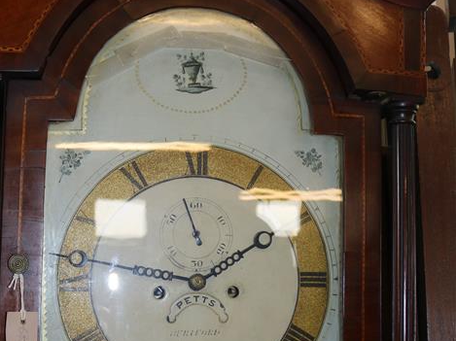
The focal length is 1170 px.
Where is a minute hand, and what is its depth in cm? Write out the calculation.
Pixel: (132, 268)
Opposite edges: (51, 253), (188, 279)
Size in the image = sqrt((188 - 51)**2 + (279 - 253)**2) = 139 px
Physical size ~ 14.7 cm
Depth = focal length * physical size / size in the image = 1170 * 14.7 / 139 = 123.7 cm
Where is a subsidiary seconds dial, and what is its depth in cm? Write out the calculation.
Pixel: (195, 233)
Opposite edges: (195, 196), (195, 269)
Size in the image = 269 - 196 = 73 px
Physical size ~ 7.8 cm
Depth = focal length * physical size / size in the image = 1170 * 7.8 / 73 = 125.0 cm
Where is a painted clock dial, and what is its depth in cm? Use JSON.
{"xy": [190, 243], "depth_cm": 124.6}
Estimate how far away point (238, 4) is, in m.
1.275
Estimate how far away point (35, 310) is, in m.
1.206
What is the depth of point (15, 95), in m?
1.223
